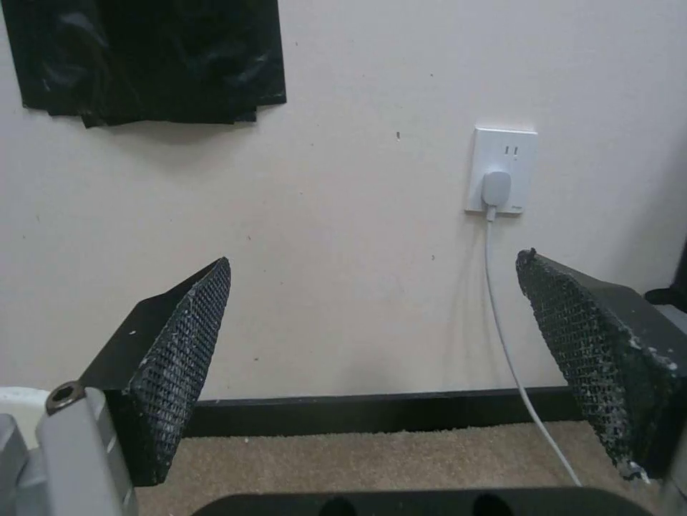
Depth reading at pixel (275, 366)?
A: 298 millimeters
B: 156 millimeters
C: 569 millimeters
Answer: C
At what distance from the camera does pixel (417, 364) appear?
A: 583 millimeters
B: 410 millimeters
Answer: A
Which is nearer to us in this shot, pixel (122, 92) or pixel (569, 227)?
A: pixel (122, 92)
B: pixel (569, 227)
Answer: A
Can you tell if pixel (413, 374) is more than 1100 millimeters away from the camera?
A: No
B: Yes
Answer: A
